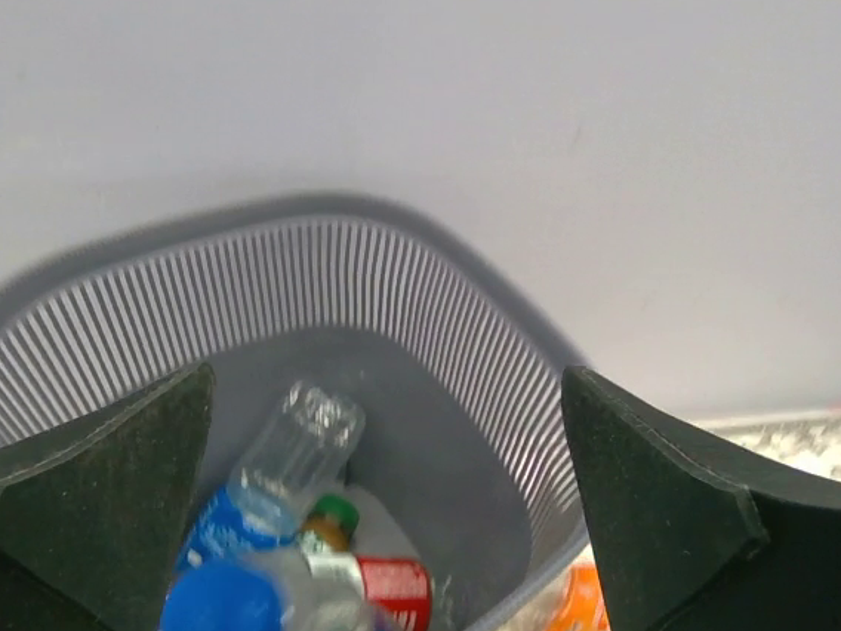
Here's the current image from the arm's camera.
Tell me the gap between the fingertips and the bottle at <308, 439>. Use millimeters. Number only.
262

